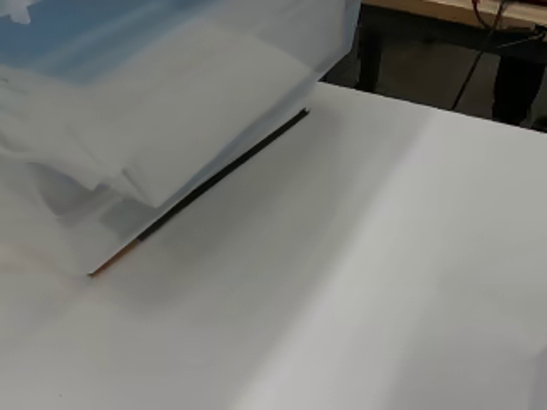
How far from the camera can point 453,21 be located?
2.997ft

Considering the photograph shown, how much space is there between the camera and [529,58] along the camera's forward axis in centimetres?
88.9

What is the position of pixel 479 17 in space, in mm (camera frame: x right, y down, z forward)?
(342, -316, 881)

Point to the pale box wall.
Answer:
[197,128]

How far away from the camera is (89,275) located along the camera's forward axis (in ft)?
1.24

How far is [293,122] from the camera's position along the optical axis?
1.667 ft

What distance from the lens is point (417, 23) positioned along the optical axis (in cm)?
95.4

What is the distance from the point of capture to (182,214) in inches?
16.54

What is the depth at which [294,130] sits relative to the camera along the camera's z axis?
19.85 inches

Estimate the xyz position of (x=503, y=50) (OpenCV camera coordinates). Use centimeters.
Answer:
(38.9, -26.5, 89.5)

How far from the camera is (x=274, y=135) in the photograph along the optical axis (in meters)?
0.50
